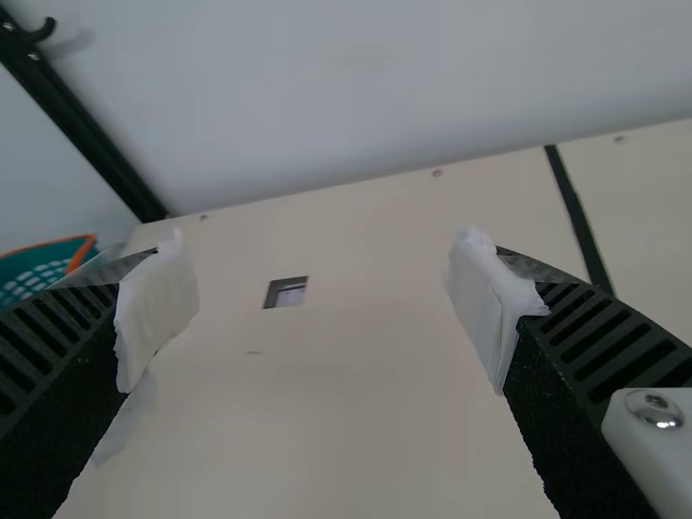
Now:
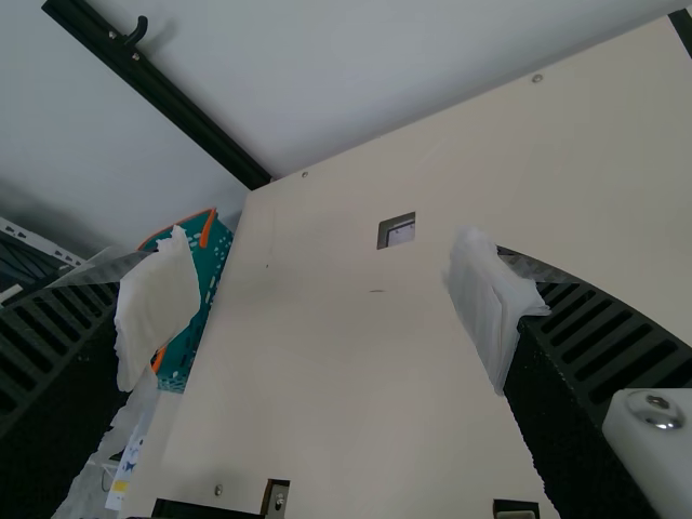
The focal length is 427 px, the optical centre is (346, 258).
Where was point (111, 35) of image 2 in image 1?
[8, 26]
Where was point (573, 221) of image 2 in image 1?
[452, 309]
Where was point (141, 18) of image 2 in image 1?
[49, 19]
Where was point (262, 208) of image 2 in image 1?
[149, 244]
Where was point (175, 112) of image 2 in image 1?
[69, 125]
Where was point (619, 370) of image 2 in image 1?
on the gripper
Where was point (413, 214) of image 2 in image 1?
[305, 278]
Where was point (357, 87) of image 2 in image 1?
[272, 143]
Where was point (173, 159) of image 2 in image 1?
[57, 173]
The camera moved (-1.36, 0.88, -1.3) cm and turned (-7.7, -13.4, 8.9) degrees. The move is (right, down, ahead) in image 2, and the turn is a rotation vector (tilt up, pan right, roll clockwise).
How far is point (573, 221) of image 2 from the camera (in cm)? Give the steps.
Match in image 1: (452, 309)
Lens distortion: small
Without the rotation = (452, 309) rotated by (7.7, 13.4, -8.9) degrees = (569, 227)
Parallax in y = 227 - 221 = 6 px, too small to triangulate
Estimated depth ≈ 46.9 cm
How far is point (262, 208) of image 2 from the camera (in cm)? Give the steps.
Match in image 1: (149, 244)
Lens distortion: small
Without the rotation = (149, 244) rotated by (7.7, 13.4, -8.9) degrees = (255, 211)
Parallax in x = 255 - 262 = -7 px, too small to triangulate
Estimated depth ≈ 86.4 cm
